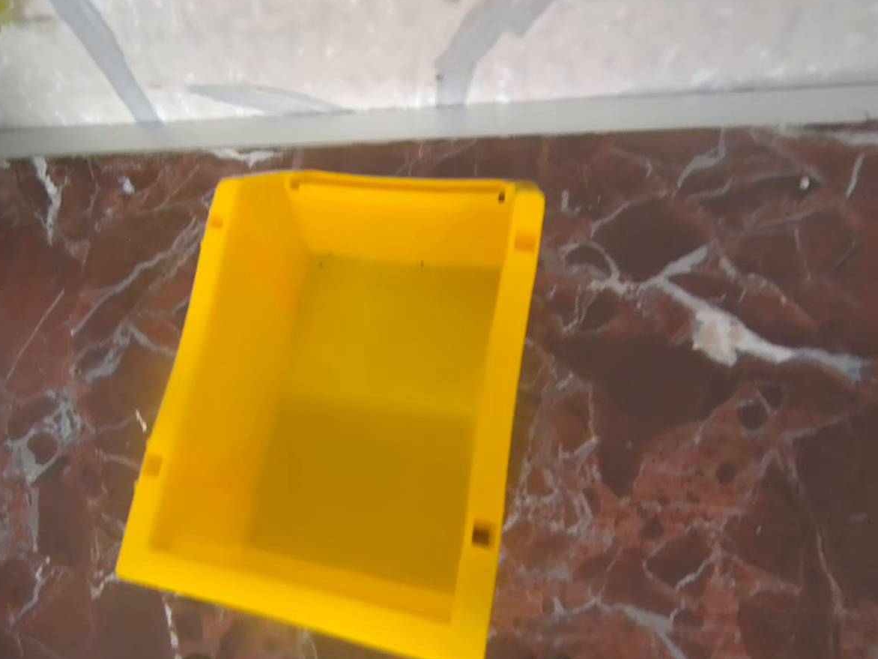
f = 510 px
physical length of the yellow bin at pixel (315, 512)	167 millimetres
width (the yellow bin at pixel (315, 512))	118 millimetres
